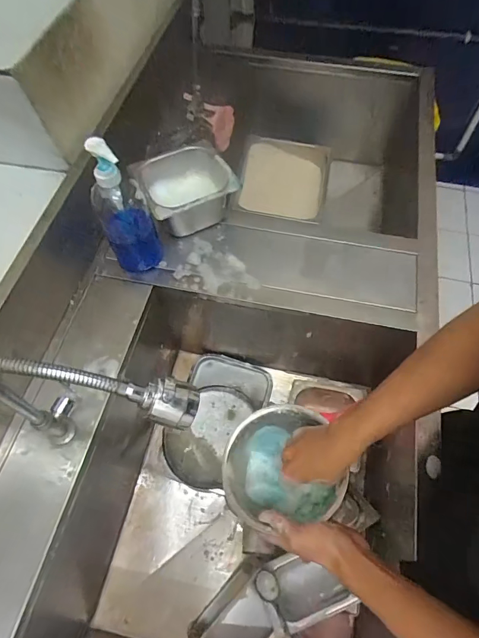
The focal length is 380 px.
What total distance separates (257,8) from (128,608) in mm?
2696

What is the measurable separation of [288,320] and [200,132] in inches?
23.56

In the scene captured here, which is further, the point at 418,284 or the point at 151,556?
the point at 151,556

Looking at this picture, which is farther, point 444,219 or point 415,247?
point 444,219

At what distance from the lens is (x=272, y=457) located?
60.9 cm

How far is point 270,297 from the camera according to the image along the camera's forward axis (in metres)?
0.737

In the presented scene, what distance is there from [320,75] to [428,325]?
0.975 metres

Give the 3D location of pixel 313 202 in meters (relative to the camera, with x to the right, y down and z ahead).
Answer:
(0.270, -0.420, 1.386)

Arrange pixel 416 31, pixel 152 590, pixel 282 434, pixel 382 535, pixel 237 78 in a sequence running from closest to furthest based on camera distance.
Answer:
pixel 282 434
pixel 382 535
pixel 152 590
pixel 237 78
pixel 416 31

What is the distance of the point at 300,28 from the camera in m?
2.323

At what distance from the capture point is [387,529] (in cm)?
67.7

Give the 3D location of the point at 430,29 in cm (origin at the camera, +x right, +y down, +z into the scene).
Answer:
(92.6, -139.4, 186.2)

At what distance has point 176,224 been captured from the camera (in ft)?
2.647

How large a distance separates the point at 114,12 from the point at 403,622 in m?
1.403

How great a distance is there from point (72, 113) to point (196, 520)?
0.887 metres

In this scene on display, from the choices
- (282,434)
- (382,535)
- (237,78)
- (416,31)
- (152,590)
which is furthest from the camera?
(416,31)

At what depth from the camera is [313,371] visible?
0.955m

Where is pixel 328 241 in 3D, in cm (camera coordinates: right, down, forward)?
(18.7, -16.2, 79.7)

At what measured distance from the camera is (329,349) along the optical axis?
0.839 metres

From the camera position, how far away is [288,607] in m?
0.699

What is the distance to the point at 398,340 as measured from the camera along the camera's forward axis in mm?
722

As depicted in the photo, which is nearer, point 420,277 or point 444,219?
point 420,277

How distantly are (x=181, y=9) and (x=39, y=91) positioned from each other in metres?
0.739
